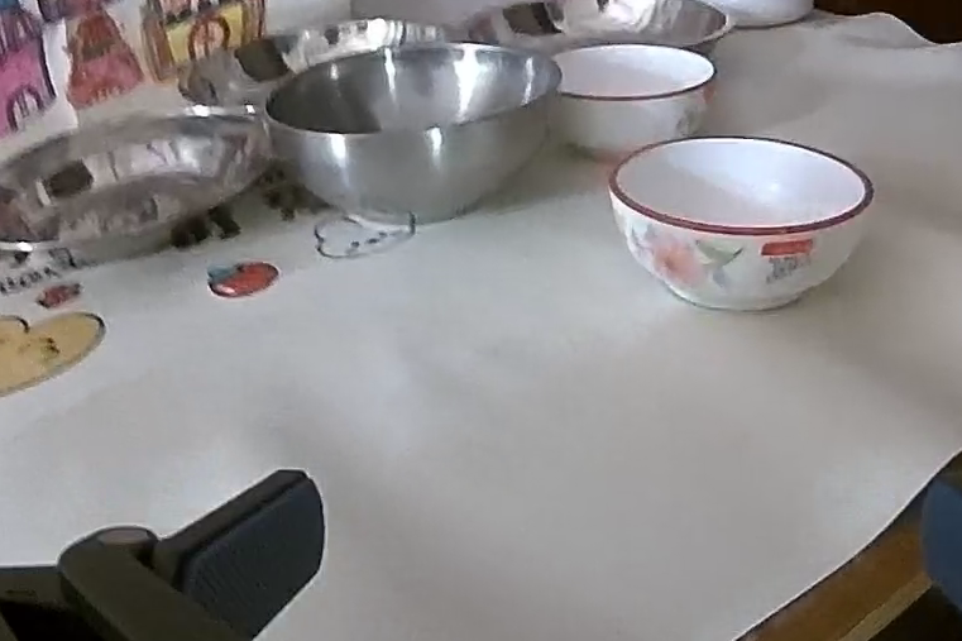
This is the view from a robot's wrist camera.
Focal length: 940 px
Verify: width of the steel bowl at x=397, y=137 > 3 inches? yes
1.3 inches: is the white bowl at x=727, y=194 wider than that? yes
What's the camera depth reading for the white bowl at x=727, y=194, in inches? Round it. 13
